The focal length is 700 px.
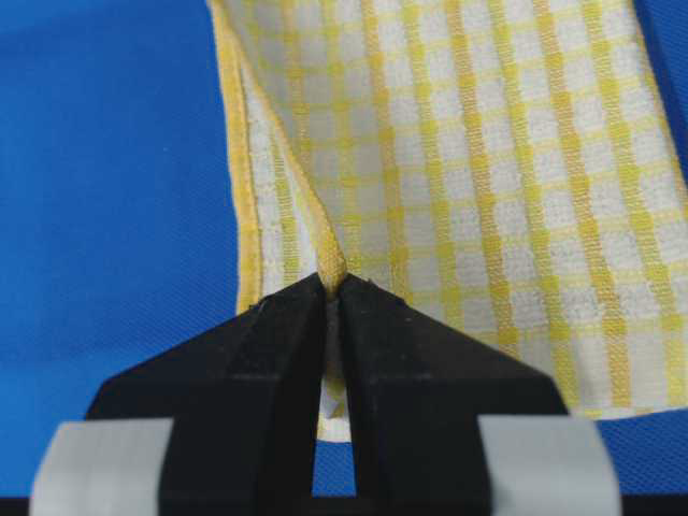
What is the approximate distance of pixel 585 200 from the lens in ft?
0.630

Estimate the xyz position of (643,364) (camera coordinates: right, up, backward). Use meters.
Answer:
(0.077, -0.025, -0.178)

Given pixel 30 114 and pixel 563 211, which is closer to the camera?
pixel 563 211

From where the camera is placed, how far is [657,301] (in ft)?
0.589

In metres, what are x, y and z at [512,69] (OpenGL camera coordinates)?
(0.051, 0.059, -0.206)

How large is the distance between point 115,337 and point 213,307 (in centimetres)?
3.5

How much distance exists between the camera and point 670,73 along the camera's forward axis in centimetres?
20.1

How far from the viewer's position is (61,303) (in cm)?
23.3

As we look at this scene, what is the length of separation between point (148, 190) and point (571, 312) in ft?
0.458

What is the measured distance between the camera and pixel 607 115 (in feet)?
0.640

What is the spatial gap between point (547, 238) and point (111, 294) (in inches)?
5.43

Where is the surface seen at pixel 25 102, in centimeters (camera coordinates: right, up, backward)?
(-11.6, 6.1, -25.7)

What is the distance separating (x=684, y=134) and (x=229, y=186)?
0.136m

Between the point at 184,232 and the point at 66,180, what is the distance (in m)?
0.052

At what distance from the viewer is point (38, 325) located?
0.767ft

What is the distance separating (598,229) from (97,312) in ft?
0.513

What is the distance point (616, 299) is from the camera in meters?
0.183

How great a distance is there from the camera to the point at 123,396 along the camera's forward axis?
0.266 feet

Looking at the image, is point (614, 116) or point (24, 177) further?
point (24, 177)

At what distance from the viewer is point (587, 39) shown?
201 millimetres
